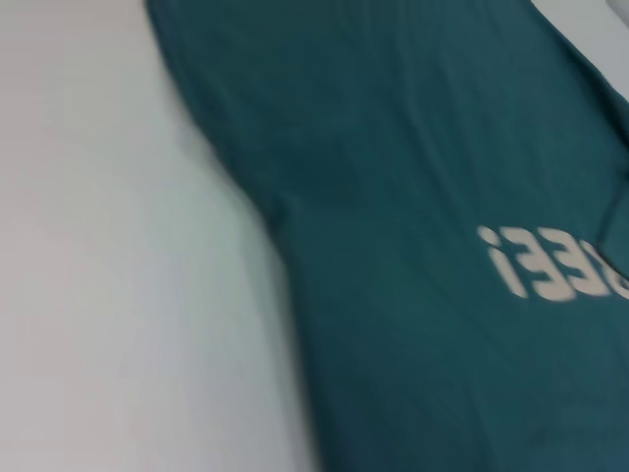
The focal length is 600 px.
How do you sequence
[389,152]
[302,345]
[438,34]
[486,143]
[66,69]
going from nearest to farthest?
[302,345]
[66,69]
[389,152]
[486,143]
[438,34]

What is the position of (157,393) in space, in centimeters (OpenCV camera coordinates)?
(-5.3, 5.5, 21.4)

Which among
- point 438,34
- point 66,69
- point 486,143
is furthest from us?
point 438,34

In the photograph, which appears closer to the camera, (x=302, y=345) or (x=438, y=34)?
(x=302, y=345)

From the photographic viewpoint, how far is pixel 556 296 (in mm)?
362

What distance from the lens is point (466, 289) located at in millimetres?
325

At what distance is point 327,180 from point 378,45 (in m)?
0.190

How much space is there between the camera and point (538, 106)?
21.25 inches

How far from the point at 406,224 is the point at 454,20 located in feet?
1.077

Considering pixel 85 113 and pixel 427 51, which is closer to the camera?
pixel 85 113

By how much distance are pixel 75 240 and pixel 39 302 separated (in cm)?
3.2

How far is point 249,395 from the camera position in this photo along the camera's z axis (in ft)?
0.755

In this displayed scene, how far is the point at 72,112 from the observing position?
279mm

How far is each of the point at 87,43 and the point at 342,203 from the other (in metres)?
0.157

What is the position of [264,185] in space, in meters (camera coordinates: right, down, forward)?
(-0.022, -0.027, 0.300)

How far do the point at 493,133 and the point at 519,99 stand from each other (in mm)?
87

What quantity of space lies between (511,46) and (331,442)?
50.0cm

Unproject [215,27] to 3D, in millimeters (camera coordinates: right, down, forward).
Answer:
(-58, -133, 378)

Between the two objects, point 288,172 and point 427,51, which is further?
point 427,51

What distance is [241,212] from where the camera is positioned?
0.289 metres

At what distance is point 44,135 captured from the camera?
0.865 ft

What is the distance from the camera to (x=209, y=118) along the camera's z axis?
31.9 centimetres

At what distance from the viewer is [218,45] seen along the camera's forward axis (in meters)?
0.367
